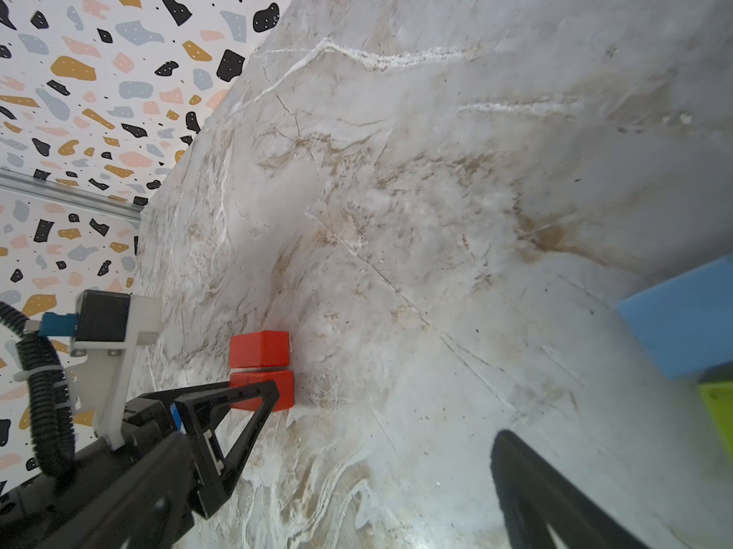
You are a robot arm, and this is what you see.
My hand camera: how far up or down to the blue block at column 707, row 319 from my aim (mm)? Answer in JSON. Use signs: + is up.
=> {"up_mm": 26}
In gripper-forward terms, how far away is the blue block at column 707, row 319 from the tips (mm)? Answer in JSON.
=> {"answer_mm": 25}
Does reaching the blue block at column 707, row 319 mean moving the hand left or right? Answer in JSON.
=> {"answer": "right"}
